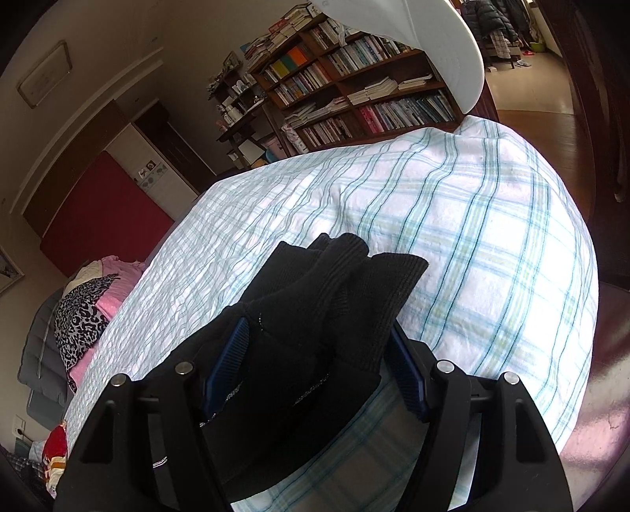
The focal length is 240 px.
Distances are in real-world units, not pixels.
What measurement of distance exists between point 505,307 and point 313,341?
9.1 cm

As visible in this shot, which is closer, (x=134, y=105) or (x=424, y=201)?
(x=424, y=201)

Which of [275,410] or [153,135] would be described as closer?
[275,410]

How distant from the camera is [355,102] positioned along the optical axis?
1.640 meters

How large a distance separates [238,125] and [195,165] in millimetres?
2612

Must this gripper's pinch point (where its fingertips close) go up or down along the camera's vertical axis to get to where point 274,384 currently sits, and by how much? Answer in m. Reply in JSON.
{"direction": "down", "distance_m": 0.026}

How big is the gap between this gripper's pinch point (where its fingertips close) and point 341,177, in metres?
0.150

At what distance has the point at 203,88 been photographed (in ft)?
8.917

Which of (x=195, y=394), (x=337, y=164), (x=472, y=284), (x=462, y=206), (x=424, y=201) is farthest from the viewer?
(x=337, y=164)

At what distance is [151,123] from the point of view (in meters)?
3.808

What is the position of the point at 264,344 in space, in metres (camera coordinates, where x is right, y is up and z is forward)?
(-0.023, -0.043, 0.114)

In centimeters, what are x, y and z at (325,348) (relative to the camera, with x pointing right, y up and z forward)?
(0.7, -4.1, 10.7)

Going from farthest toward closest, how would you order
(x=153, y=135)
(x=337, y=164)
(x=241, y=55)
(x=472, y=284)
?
(x=153, y=135) → (x=241, y=55) → (x=337, y=164) → (x=472, y=284)

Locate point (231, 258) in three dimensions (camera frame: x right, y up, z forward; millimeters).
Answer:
(-113, 0, 331)

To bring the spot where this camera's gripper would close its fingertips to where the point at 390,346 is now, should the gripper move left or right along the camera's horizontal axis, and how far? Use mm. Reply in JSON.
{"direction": "right", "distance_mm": 34}

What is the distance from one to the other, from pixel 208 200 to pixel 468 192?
0.690 metres

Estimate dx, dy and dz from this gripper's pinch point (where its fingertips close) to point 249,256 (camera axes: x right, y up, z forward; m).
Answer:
(-0.075, 0.039, 0.156)

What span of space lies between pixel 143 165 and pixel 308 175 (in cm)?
406.1

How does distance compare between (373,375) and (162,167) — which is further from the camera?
(162,167)

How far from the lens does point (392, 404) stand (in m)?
0.091

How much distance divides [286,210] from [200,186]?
14.923ft

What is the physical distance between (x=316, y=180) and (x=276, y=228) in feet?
0.234

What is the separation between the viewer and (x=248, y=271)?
0.261 m

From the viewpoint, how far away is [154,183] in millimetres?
3209

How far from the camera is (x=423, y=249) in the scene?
0.120 m

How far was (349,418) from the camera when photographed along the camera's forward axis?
0.095 metres

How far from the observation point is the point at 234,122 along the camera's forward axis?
8.641 feet
